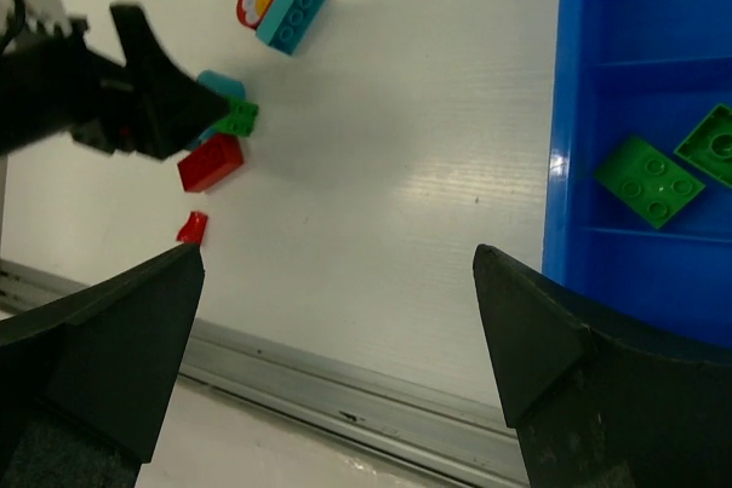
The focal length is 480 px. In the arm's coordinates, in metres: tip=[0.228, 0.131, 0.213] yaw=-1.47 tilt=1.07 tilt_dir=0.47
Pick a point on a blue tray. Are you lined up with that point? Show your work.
Blue tray: pixel (558, 149)
Spot straight below the gripper: (508, 245)
Gap right in the image ≈ 0.047 m
Gap up in the image ≈ 0.047 m
Image right, in the arm's axes = (cos(yaw), sin(yaw)) = (cos(-1.47), sin(-1.47)) = (0.101, -0.995)
Image up, in the arm's axes = (-sin(yaw), cos(yaw)) = (0.995, 0.101)
Move = gap right · image right + gap up · image up = 0.047 · (0.101, -0.995) + 0.047 · (0.995, 0.101) = (0.052, -0.042) m
Goal = tip + move = (0.228, 0.131) + (0.052, -0.042) = (0.280, 0.089) m
Length of the move = √(0.052² + (-0.042)²) = 0.067 m
Lined up (within 0.02 m)? 0.067 ≥ 0.02, so no
